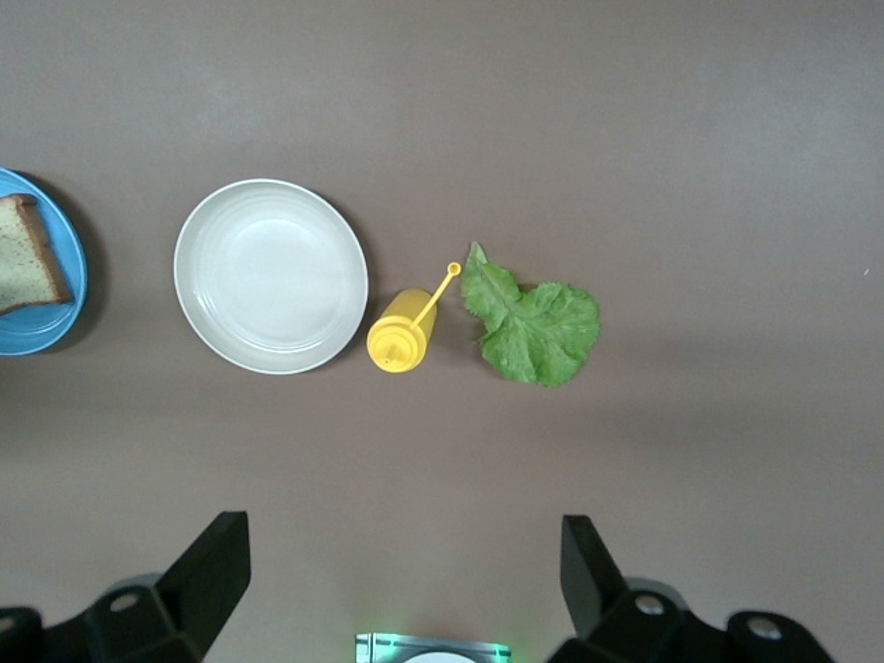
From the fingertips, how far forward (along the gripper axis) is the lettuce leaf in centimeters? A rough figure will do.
38 cm

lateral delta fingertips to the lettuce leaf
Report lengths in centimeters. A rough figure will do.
right 11 cm

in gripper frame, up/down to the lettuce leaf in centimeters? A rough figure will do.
up 2 cm

